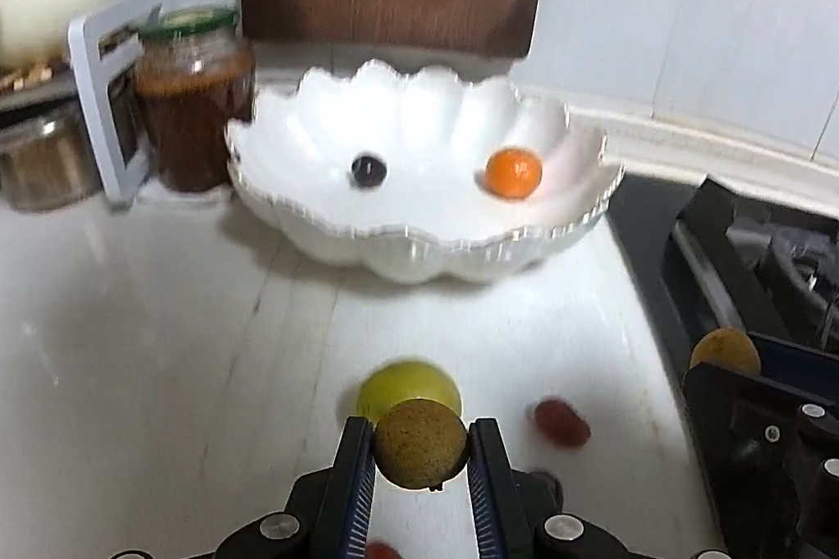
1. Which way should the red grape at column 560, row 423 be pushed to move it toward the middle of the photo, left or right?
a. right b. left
b.
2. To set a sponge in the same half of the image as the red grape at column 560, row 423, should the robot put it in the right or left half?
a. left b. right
b.
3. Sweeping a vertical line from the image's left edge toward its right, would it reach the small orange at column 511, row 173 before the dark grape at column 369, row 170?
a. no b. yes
a.
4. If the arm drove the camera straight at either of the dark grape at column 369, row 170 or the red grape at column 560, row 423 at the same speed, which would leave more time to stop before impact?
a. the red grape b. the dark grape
b.
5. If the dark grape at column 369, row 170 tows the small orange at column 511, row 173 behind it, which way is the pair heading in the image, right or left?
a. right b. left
b.
